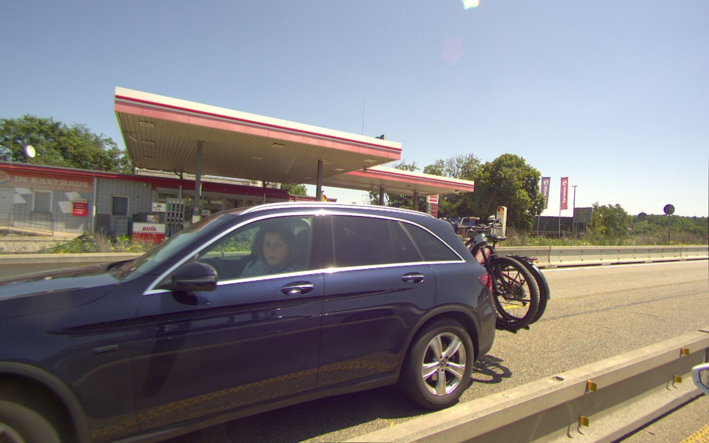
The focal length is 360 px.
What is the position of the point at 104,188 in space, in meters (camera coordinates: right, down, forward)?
(-16.64, -2.25, 23.91)

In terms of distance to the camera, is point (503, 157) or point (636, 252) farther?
point (503, 157)

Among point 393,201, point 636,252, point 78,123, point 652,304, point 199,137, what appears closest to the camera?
point 652,304

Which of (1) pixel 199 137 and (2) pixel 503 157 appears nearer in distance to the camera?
(1) pixel 199 137

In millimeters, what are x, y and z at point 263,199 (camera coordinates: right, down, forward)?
(-7506, -1917, 29086)

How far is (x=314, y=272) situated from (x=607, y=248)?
18226mm

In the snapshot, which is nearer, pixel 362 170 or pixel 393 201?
pixel 362 170

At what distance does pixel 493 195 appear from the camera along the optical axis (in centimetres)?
4649

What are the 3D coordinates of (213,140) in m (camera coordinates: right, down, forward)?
(-6.63, -3.74, 16.84)

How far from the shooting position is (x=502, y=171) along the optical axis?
4571 centimetres

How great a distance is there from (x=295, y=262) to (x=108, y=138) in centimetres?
5244

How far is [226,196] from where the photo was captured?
28168 millimetres

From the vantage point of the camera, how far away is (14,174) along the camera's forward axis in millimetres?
21652

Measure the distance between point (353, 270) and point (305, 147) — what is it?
1509 centimetres

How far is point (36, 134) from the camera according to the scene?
4487cm

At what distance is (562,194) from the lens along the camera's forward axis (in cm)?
4764

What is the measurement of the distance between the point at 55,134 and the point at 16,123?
14.5ft

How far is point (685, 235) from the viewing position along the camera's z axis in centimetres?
2392

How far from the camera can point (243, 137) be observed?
15.9 m

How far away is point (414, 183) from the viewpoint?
28.4 meters

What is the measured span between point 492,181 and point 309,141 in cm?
3611

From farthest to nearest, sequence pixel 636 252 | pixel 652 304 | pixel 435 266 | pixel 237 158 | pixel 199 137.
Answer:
pixel 237 158 → pixel 636 252 → pixel 199 137 → pixel 652 304 → pixel 435 266

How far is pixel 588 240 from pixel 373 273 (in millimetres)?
16902
